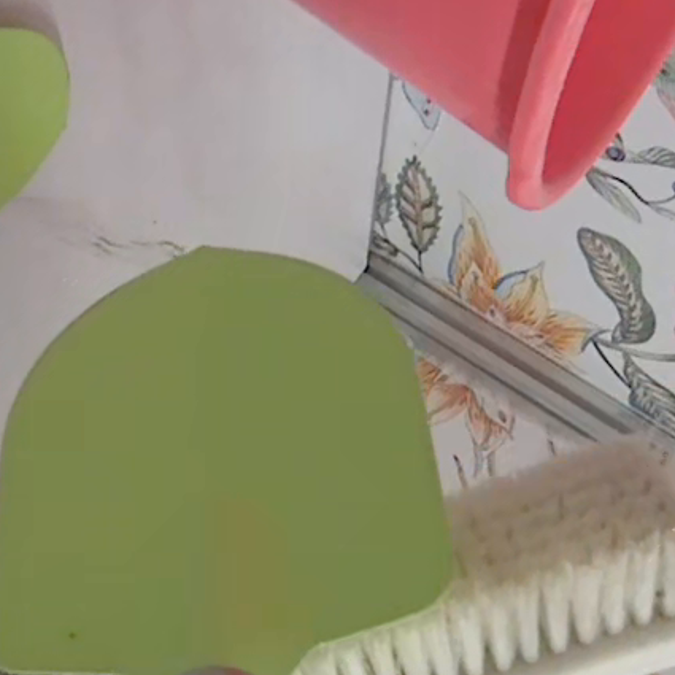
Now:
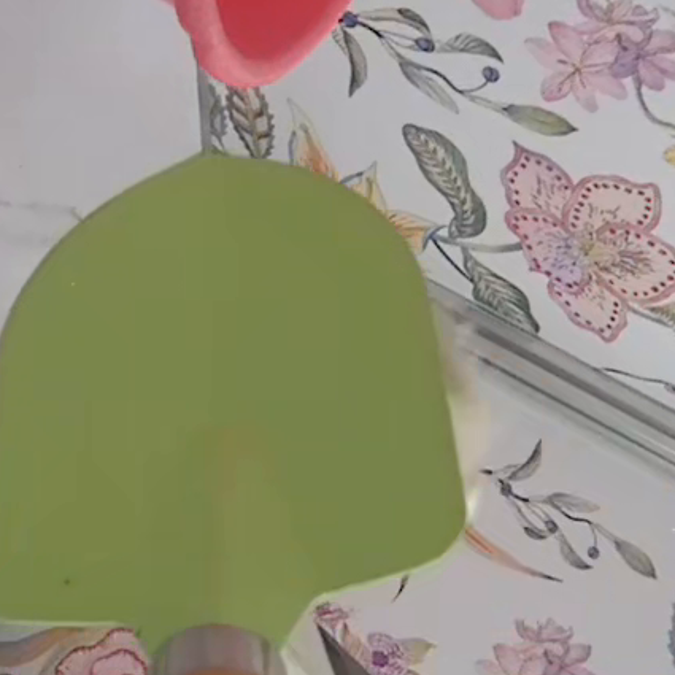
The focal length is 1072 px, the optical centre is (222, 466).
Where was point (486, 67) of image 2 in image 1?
out of view
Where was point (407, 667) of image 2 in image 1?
out of view
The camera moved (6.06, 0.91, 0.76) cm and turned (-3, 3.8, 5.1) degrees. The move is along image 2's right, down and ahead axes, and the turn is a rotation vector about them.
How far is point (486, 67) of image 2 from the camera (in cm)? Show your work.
In image 1: out of view, so can't triangulate
Depth by eye ~ 69.9 cm
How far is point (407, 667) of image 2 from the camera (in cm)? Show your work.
In image 1: out of view, so can't triangulate
Depth by eye ~ 83.9 cm
